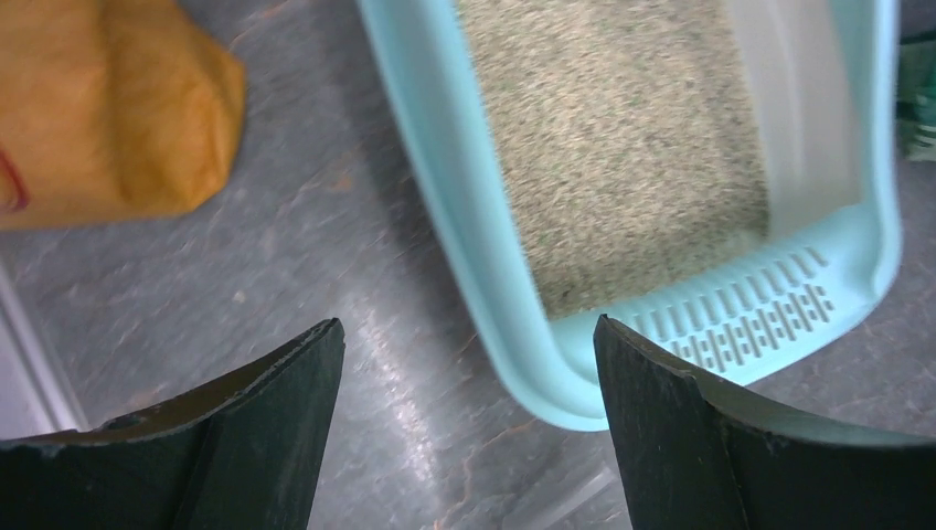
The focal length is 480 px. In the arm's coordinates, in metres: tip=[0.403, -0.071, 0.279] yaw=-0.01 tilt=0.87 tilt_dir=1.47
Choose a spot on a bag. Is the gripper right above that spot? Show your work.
Bag: pixel (121, 43)
Spot straight below the gripper: (439, 284)
Error right in the image ≈ -0.197 m
Error up in the image ≈ 0.153 m
Image right, in the arm's axes = (cos(yaw), sin(yaw)) = (cos(-0.01), sin(-0.01)) = (1.000, -0.010)
Image up, in the arm's axes = (-sin(yaw), cos(yaw)) = (0.010, 1.000)
Move = error right × image right + error up × image up = -0.197 × (1.000, -0.010) + 0.153 × (0.010, 1.000) = (-0.195, 0.155) m
Goal = tip + move = (0.403, -0.071) + (-0.195, 0.155) = (0.208, 0.084) m
Distance to move = √((-0.195)² + 0.155²) = 0.249 m
Lined up (within 0.02 m)? 0.249 ≥ 0.02, so no
